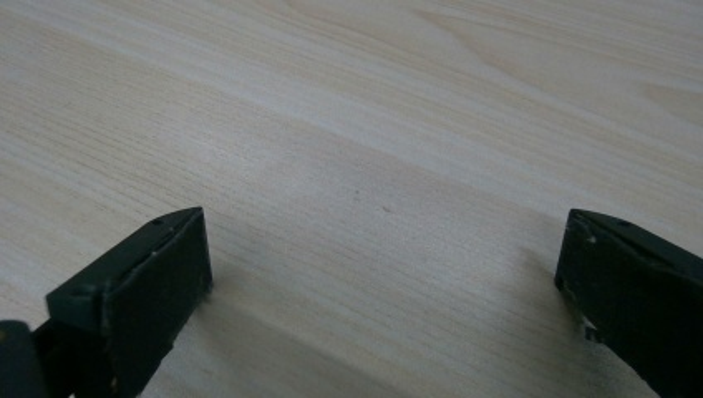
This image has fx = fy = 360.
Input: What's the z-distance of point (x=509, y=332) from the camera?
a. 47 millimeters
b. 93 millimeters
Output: b
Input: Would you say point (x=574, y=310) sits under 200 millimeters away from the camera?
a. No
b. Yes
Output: b
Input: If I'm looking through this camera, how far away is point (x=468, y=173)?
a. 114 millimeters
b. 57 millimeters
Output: a
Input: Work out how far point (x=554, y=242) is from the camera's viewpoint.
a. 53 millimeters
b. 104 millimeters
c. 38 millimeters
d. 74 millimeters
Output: b
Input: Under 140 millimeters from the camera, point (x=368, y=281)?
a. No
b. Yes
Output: b
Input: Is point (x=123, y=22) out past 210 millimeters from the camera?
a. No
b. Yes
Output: a
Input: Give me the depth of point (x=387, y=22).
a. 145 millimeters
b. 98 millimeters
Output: a
